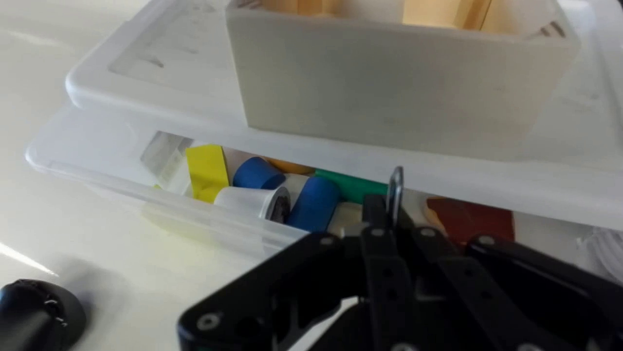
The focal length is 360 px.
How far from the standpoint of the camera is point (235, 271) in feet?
0.90

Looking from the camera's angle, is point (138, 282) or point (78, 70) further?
point (138, 282)

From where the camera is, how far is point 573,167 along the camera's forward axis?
178mm

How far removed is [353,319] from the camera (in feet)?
0.29

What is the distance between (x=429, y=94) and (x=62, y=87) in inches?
16.60

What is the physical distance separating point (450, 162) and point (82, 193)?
1.018 feet

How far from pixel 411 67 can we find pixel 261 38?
0.06 m

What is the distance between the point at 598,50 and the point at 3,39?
0.63 meters

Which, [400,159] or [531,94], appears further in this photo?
[400,159]

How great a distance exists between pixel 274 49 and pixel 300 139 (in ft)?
0.16

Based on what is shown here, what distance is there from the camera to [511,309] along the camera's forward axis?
0.08m

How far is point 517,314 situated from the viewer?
0.260 feet

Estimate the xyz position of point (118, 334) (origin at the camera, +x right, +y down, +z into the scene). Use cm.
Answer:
(-13.7, 11.0, 25.0)

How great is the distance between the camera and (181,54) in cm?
23.2

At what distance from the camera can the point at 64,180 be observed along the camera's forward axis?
0.33 meters

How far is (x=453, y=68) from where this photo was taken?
142 millimetres

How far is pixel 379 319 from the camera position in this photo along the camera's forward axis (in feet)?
0.25

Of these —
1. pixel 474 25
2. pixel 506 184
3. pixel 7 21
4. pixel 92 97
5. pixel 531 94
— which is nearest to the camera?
pixel 531 94

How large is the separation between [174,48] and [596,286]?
0.808 ft

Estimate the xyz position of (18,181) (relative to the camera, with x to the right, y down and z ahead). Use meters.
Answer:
(-0.271, 0.004, 0.327)

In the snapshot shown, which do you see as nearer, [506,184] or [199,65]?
[506,184]

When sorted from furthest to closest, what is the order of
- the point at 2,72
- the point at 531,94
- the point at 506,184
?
1. the point at 2,72
2. the point at 506,184
3. the point at 531,94

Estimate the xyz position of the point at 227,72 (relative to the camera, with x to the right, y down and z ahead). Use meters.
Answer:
(-0.054, -0.064, 0.220)
